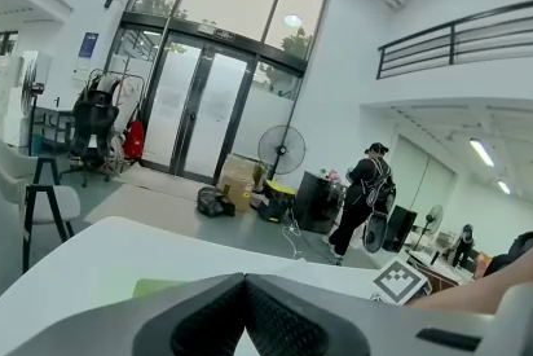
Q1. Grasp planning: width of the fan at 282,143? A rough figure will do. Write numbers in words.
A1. Seventy-six centimetres

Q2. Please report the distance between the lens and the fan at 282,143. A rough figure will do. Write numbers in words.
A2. Three hundred four centimetres

